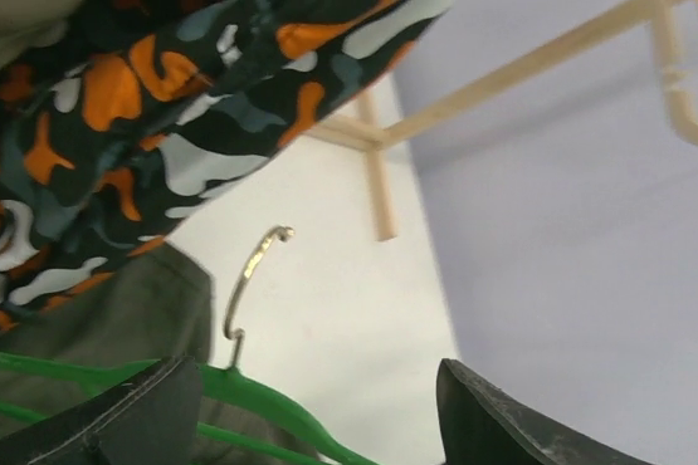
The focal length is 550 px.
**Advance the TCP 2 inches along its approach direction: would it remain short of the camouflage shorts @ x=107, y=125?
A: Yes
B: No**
A

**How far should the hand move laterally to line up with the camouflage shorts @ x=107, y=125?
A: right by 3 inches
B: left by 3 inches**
B

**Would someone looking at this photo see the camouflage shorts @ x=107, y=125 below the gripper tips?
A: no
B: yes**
A

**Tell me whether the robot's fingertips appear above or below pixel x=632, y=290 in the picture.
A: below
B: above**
A

